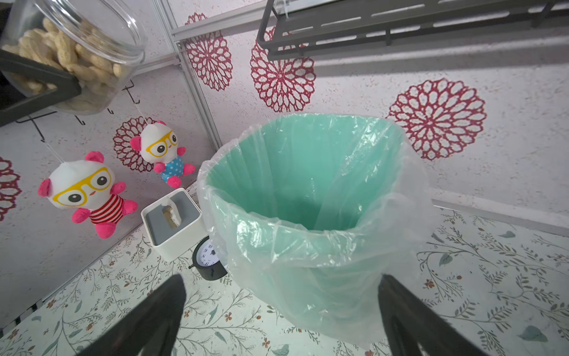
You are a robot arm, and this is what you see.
[request] Suppose a depth-based mist overlay is applied to the picture. Which of the clock or the jar would be hidden more by the mist?
[reply] the clock
[request] In a per-half count of items, which half's total, left or right, does the jar not add to?
[reply] right
[request] Facing the same way as the lens, would the jar be off to your right or left?
[reply] left
[request] Does the clock miss out on being the less distant of it and the jar from the lens?
[reply] yes
